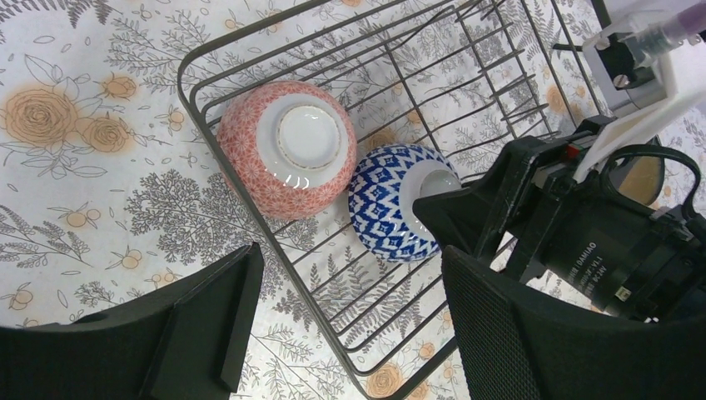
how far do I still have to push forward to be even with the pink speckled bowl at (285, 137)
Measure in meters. 0.113
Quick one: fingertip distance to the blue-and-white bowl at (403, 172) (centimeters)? 15.9
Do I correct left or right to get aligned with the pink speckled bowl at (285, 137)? left
